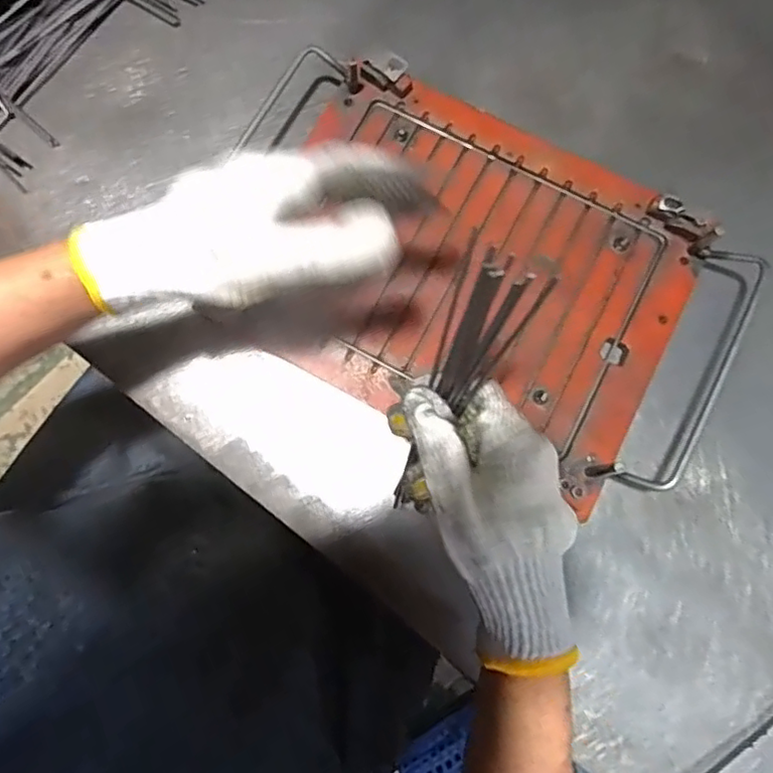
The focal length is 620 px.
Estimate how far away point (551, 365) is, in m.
0.43
